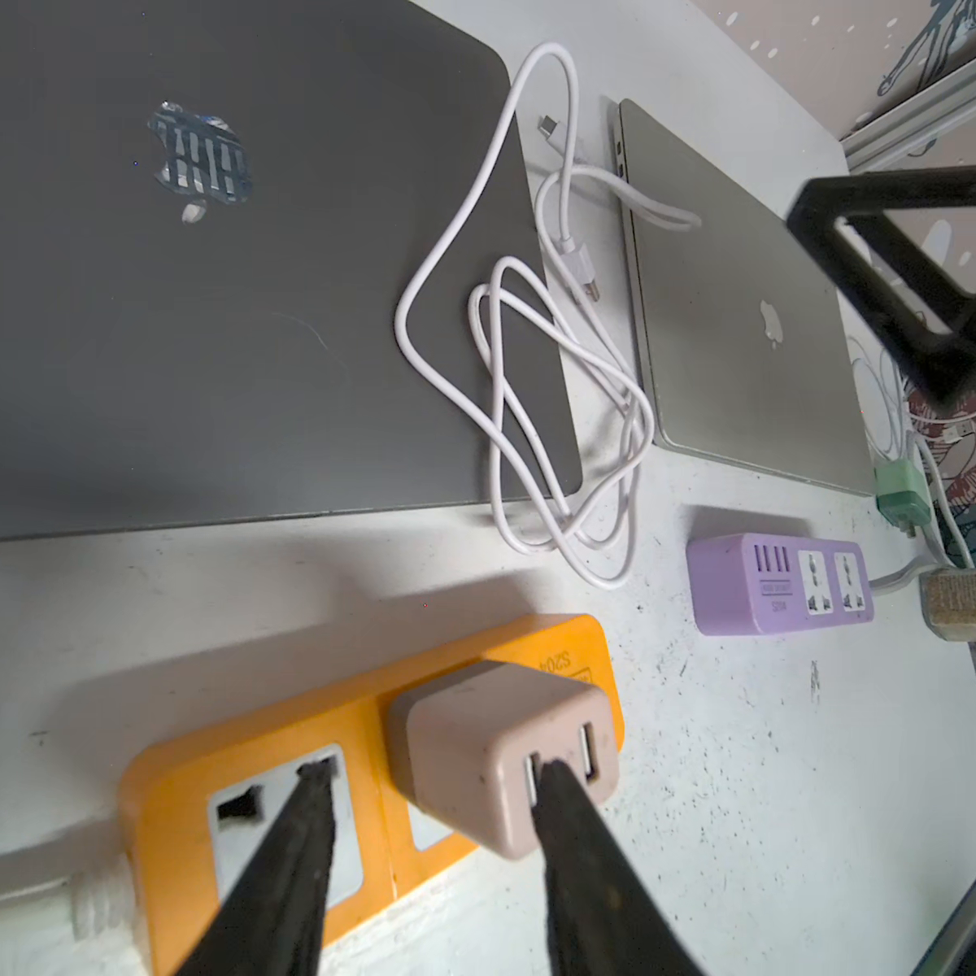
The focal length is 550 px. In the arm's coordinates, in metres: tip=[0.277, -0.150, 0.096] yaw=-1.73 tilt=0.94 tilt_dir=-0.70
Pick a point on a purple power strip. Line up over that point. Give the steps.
Purple power strip: at (768, 584)
Going straight down, the gripper lands at: (313, 749)
Gap right in the picture ≈ 0.247 m
Gap up in the picture ≈ 0.053 m
Picture right, in the arm's axes = (cos(yaw), sin(yaw)) = (cos(-1.73), sin(-1.73)) = (-0.159, -0.987)
Picture up, in the arm's axes = (-sin(yaw), cos(yaw)) = (0.987, -0.159)
Move = gap right * picture right + gap up * picture up = 0.247 * (-0.159, -0.987) + 0.053 * (0.987, -0.159) = (0.013, -0.252) m
Target = tip + move = (0.277, -0.150) + (0.013, -0.252) = (0.290, -0.402) m
Distance to move = sqrt(0.013^2 + (-0.252)^2) = 0.252 m
Lined up to begin with (within 0.02 m)? 0.252 >= 0.02, so no
